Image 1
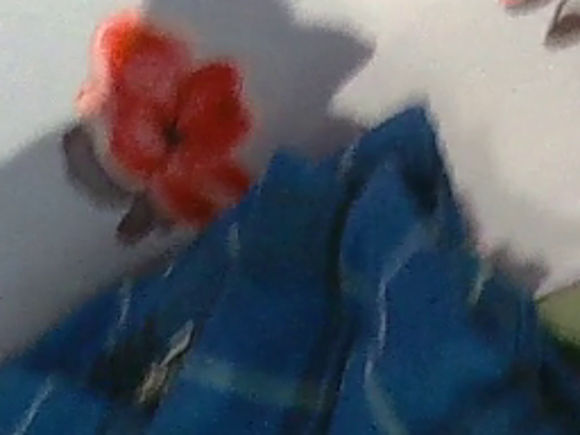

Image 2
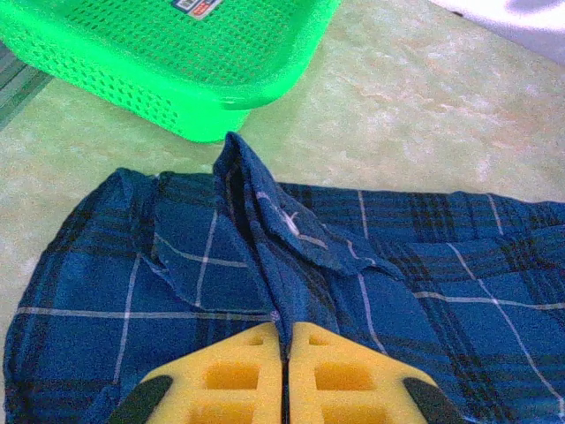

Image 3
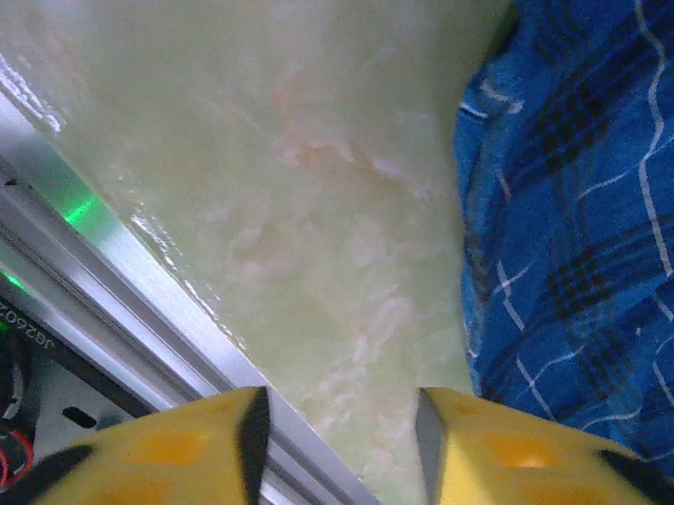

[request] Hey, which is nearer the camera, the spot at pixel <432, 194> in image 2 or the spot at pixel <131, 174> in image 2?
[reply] the spot at pixel <131, 174> in image 2
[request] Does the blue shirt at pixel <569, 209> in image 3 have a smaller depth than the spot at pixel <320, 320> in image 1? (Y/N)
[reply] Y
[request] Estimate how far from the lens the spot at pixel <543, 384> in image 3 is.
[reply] around 11.6 in
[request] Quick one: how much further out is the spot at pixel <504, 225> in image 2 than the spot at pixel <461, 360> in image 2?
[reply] around 2.6 in
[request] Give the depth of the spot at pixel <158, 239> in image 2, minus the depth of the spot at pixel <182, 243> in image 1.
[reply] -8.0 in
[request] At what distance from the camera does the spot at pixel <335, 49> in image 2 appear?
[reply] around 15.0 in
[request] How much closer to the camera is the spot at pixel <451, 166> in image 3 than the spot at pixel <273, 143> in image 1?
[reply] 8.7 in
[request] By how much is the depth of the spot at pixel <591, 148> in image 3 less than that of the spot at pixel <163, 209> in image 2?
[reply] 1.8 in
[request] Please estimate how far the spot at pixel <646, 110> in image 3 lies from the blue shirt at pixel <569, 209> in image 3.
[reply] around 2.3 in
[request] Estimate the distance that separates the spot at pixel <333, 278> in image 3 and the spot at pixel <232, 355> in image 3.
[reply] around 2.6 in
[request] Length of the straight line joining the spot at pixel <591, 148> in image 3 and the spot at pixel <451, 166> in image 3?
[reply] around 2.8 in
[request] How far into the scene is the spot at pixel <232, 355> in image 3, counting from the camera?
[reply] around 8.3 in
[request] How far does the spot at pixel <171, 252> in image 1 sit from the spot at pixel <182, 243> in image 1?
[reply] around 0.3 in
